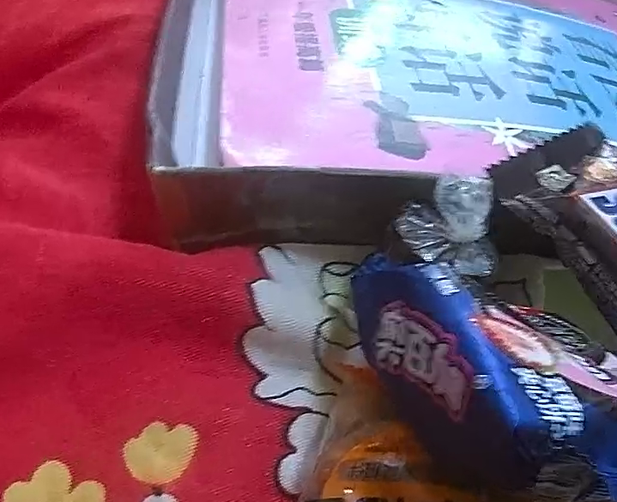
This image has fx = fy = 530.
Tell me the distance from the camera to the shallow dark box seen at (250, 203). Round it. Spell it out.
=> thirteen centimetres
From the camera's point of view, which is nearer: the spot at pixel (484, 31) or the blue packet seen at (492, 396)?
=> the blue packet seen at (492, 396)
Who's closer to the camera, the spot at pixel (27, 485) or the spot at pixel (224, 353)?
=> the spot at pixel (27, 485)
What's the z-distance of the spot at pixel (46, 203) from the camera? Round it. Spell it out.
=> fifteen centimetres
What distance separates the blue packet seen at (492, 396) from the shallow dark box seen at (250, 203)? Round it. Spell it out.
=> eight centimetres
Depth to the spot at pixel (613, 362), please. Round it. Spell it out.
=> nine centimetres
